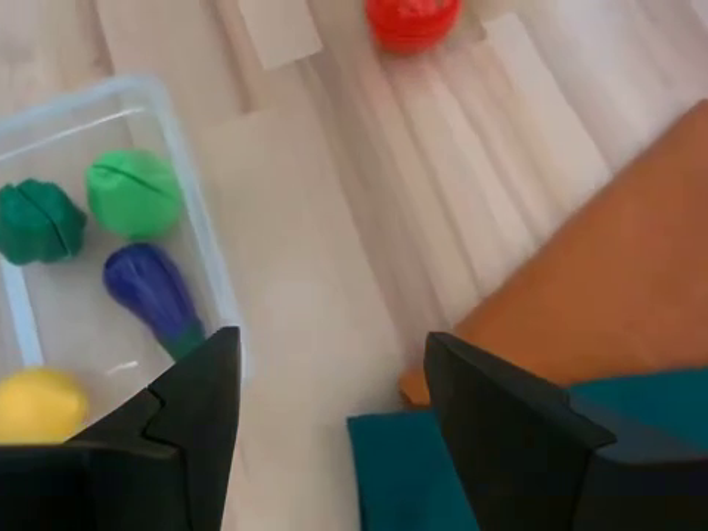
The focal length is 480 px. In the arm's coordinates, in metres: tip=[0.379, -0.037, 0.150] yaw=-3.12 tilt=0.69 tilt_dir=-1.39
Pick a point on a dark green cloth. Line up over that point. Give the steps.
Dark green cloth: pixel (692, 403)
Going straight down, the gripper lands at: (342, 395)
Offset right in the image ≈ 0.159 m
Offset up in the image ≈ -0.005 m
Image right, in the arm's axes = (cos(yaw), sin(yaw)) = (cos(-3.12), sin(-3.12)) = (-1.000, -0.022)
Image up, in the arm's axes = (-sin(yaw), cos(yaw)) = (0.022, -1.000)
Move = offset right × image right + offset up × image up = 0.159 × (-1.000, -0.022) + (-0.005) × (0.022, -1.000) = (-0.159, 0.002) m
Target = tip + move = (0.379, -0.037) + (-0.159, 0.002) = (0.220, -0.035) m
Length of the move = √((-0.159)² + 0.002²) = 0.159 m
Already lined up (within 0.02 m)? 0.159 ≥ 0.02, so no
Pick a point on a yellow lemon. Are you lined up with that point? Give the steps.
Yellow lemon: pixel (33, 407)
Going straight down, the gripper lands at: (342, 395)
Offset right in the image ≈ -0.144 m
Offset up in the image ≈ -0.007 m
Image right, in the arm's axes = (cos(yaw), sin(yaw)) = (cos(-3.12), sin(-3.12)) = (-1.000, -0.022)
Image up, in the arm's axes = (-sin(yaw), cos(yaw)) = (0.022, -1.000)
Move = offset right × image right + offset up × image up = -0.144 × (-1.000, -0.022) + (-0.007) × (0.022, -1.000) = (0.144, 0.010) m
Target = tip + move = (0.379, -0.037) + (0.144, 0.010) = (0.523, -0.027) m
Length of the move = √(0.144² + 0.010²) = 0.144 m
Lined up (within 0.02 m)? 0.144 ≥ 0.02, so no
